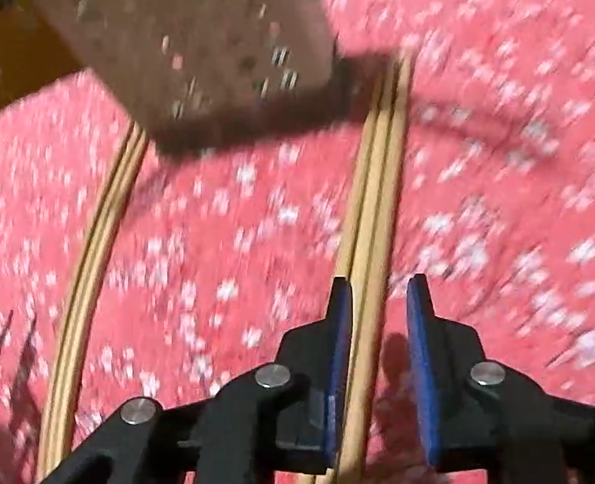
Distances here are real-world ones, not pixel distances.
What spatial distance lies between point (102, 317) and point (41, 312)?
0.208 feet

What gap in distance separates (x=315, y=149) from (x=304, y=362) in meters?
0.151

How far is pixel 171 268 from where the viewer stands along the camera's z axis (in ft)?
0.707

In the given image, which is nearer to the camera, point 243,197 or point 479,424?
point 479,424

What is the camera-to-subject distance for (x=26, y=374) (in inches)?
8.73

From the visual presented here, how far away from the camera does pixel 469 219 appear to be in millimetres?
164

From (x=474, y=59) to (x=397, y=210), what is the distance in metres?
0.104

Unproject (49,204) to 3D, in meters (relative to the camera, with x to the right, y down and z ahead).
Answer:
(-0.196, -0.022, 0.307)

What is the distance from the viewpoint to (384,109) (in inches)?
8.28

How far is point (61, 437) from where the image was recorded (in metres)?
0.182

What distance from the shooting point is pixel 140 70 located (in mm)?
212

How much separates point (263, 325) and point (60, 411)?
123mm

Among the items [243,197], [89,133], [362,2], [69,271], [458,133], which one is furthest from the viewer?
[89,133]

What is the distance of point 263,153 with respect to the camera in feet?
0.768

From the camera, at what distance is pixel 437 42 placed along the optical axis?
0.229m

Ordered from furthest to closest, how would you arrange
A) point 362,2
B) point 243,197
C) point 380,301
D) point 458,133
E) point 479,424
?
point 362,2
point 243,197
point 458,133
point 380,301
point 479,424

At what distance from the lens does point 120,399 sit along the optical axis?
7.32 inches

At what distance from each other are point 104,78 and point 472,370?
232mm

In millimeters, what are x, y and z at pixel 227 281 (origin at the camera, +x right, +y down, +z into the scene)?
(-32, 18, 197)

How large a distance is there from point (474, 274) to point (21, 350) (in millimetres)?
260

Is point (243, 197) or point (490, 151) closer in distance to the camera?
point (490, 151)

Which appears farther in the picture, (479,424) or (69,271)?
(69,271)

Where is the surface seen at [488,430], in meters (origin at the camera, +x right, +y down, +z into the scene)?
(0.030, 0.033, 0.065)
